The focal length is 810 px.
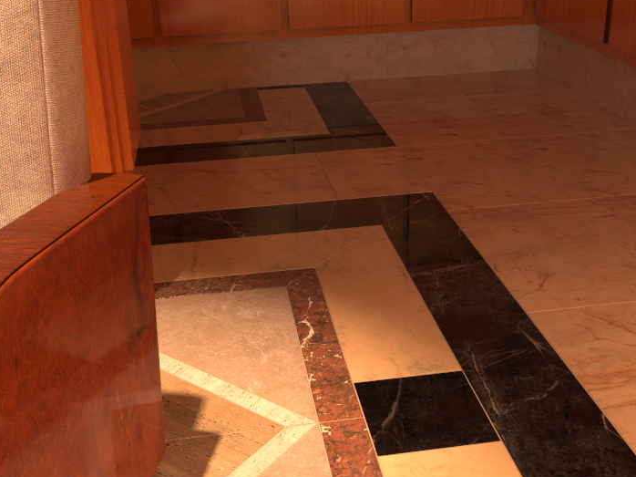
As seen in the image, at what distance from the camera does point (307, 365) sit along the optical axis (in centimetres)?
183

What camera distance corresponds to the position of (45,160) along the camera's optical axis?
123cm

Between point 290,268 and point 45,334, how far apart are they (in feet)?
4.10

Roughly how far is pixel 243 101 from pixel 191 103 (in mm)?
251

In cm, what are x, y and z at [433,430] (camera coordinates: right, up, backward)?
(23, -38, -161)

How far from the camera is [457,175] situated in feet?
9.44

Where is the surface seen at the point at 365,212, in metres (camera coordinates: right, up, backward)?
(0.15, 0.08, -2.60)

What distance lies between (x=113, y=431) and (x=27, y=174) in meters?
0.42

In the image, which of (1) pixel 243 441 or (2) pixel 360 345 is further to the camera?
(2) pixel 360 345

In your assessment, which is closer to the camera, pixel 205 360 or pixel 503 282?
pixel 205 360

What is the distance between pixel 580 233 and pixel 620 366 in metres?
0.70

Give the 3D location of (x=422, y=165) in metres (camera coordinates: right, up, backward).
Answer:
(0.39, 0.27, -2.98)

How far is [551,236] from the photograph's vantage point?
240 cm

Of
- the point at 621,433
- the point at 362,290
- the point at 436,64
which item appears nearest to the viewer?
the point at 621,433

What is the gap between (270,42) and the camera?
404 centimetres

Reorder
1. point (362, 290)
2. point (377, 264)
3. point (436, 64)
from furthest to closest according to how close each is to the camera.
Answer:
point (436, 64)
point (377, 264)
point (362, 290)

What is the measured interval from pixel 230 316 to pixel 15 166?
2.94ft

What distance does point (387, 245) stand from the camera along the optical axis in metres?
2.37

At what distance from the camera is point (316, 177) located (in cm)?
290

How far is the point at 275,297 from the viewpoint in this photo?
83.0 inches

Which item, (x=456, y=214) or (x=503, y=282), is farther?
(x=456, y=214)

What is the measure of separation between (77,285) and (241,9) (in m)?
3.02

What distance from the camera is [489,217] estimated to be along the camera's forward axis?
2.54 m
